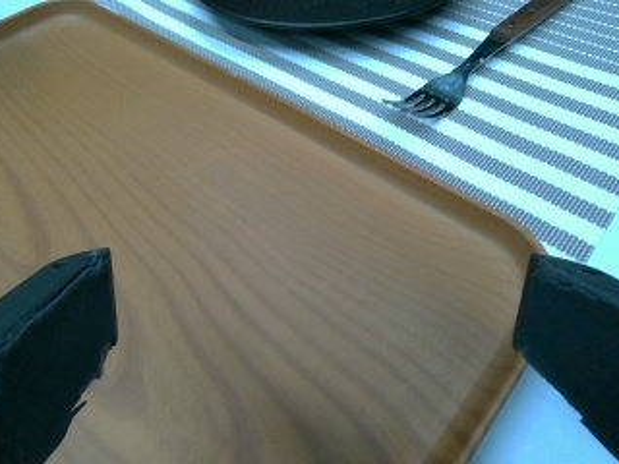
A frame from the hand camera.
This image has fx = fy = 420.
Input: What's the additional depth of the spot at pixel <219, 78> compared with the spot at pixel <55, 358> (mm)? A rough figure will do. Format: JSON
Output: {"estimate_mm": 180}
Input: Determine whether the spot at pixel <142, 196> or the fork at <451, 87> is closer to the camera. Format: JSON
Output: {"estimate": "spot at pixel <142, 196>"}
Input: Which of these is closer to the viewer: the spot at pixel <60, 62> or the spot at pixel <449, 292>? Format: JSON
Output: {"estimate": "spot at pixel <449, 292>"}
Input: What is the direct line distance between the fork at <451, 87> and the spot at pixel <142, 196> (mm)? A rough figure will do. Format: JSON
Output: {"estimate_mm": 178}
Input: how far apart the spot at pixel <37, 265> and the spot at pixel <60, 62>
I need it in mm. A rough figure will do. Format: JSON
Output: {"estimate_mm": 166}
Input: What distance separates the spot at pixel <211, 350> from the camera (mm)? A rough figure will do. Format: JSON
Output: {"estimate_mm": 154}
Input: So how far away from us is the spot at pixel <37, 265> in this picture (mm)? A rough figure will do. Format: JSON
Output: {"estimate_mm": 175}
